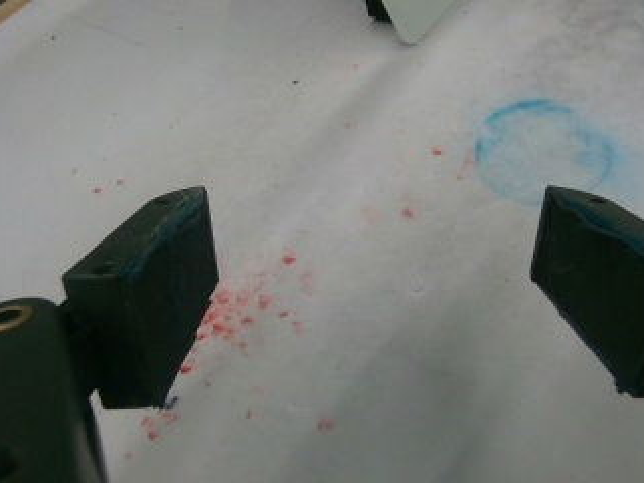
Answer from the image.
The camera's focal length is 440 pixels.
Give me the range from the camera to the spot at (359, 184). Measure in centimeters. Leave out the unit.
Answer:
16.8
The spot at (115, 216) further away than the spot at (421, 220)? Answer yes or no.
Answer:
yes
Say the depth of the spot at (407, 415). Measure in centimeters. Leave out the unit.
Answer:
12.2
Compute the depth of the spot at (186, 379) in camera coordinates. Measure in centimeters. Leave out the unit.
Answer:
14.8
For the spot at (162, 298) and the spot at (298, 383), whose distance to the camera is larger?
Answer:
spot at (298, 383)
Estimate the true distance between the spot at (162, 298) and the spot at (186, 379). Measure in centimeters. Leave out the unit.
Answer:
7.6
